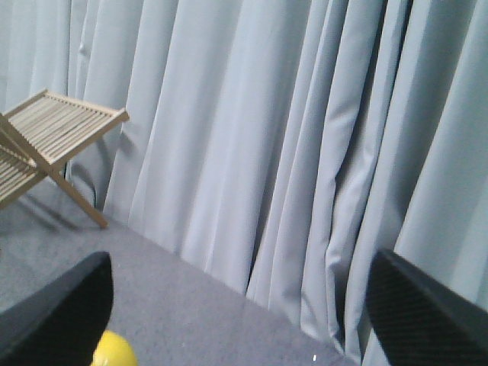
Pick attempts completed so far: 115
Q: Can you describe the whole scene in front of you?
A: Pale grey-blue curtains hang in folds behind a dark grey surface. A slatted wooden object stands at the left, and a bright yellow rounded object is near the bottom edge. Two dark, blurry gripper fingers reach in from the lower corners.
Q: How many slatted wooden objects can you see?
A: I can see one slatted wooden object.
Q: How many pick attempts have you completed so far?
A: 115 pick attempts.
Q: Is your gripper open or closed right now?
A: My gripper is open, with a wide gap between its two dark fingers.
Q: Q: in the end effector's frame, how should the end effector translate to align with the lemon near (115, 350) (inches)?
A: 4.6 in left, then 7.9 in down
